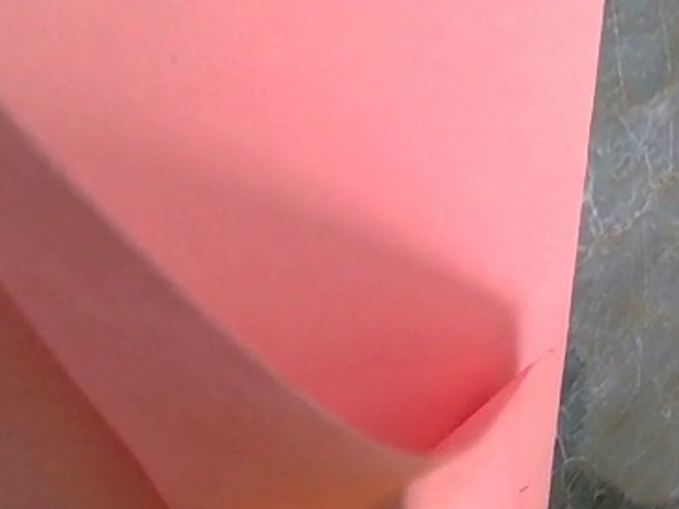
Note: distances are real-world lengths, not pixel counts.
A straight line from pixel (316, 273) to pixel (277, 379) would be 1.1 centimeters long.
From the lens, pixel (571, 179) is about 9.5 centimeters away.
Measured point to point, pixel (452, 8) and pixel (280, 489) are 5.1 centimeters apart.
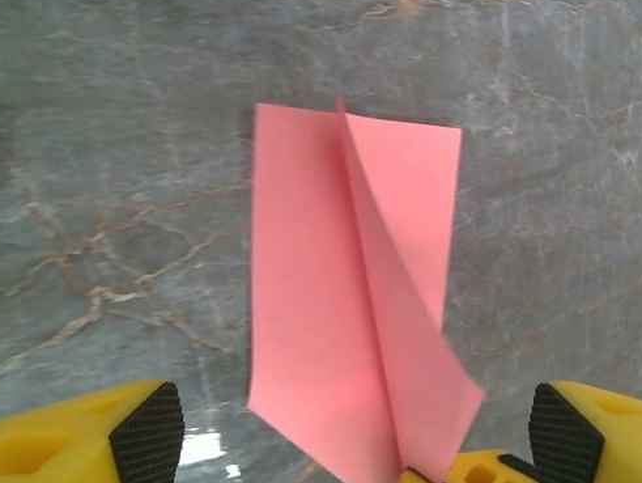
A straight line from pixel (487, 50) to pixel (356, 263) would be 11.6 centimeters long.
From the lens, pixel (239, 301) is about 17.2 centimeters away.
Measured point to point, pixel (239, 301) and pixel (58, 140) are 7.2 centimeters apart.
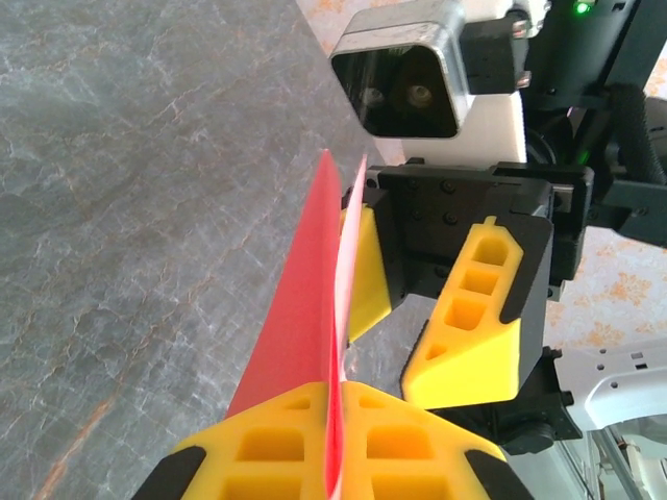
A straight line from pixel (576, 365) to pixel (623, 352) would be 4.0 centimeters long.
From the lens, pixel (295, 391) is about 8.4 centimeters away.
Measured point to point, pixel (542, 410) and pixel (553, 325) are 34.6 centimeters apart.
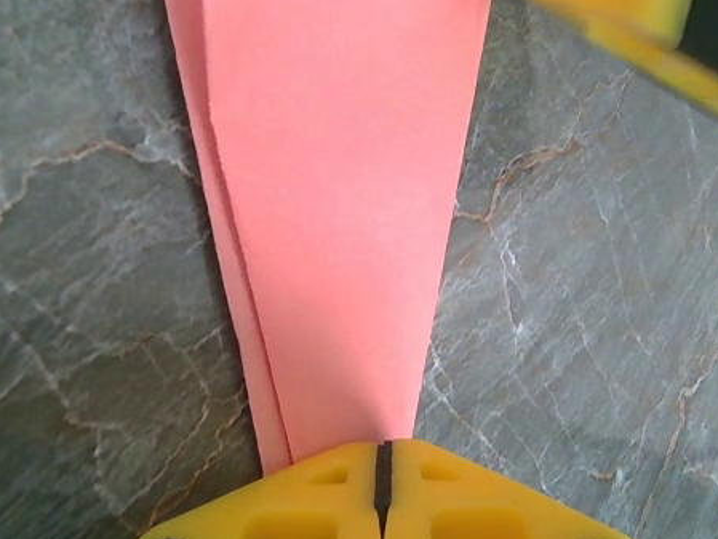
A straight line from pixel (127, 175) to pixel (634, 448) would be 13.7 centimeters long.
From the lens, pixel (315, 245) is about 8.3 centimeters away.
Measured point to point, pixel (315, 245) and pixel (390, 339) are 2.0 centimeters apart.
